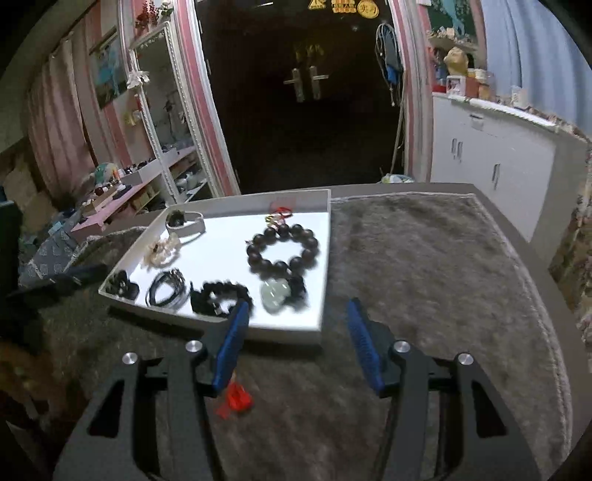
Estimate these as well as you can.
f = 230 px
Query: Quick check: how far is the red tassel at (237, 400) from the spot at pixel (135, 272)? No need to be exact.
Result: 29 cm.
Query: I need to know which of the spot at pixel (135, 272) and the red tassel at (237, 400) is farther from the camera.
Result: The spot at pixel (135, 272).
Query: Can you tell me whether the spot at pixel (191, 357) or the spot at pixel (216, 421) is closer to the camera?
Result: The spot at pixel (191, 357).
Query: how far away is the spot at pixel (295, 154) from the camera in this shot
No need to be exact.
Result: 171 cm.
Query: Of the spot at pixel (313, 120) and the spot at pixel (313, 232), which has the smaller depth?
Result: The spot at pixel (313, 232).
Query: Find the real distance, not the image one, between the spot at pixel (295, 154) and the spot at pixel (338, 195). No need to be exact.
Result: 144 cm.
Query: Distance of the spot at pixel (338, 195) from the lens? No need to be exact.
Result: 41 cm.
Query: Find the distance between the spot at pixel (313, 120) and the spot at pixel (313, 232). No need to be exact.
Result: 150 cm.
